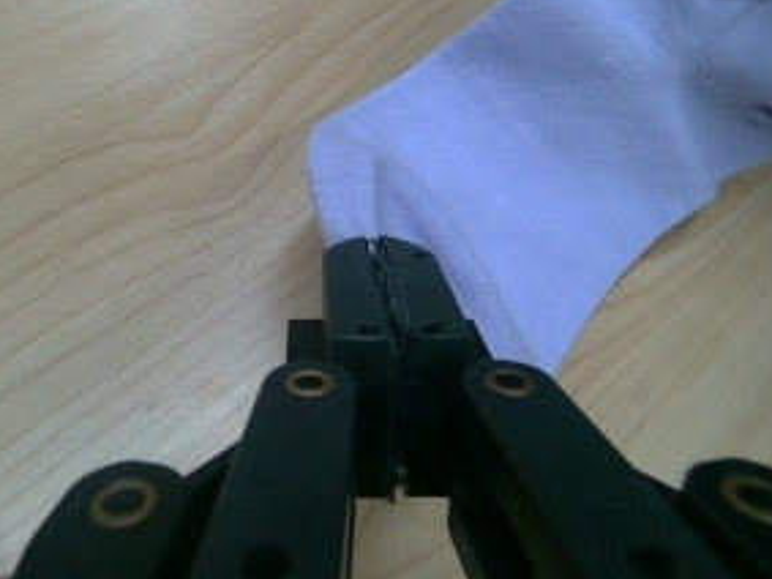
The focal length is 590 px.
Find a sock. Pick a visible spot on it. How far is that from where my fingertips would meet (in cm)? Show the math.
Where the fingertips would meet: pixel (361, 293), depth ≈ 11.4 cm
Sock: pixel (645, 75), depth ≈ 15.9 cm
Forward = object depth − fingertip depth = 15.9 − 11.4 = 4.5 cm
Right of the fingertips ≈ 8.1 cm
Down from the fingertips ≈ -5.6 cm
Straight-line distance = √(forward² + right² + down²) = √(4.5² + 8.1² + (-5.6)²) = 10.8 cm
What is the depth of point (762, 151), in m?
0.175
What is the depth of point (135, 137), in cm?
17.4
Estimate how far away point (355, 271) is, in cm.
9.6
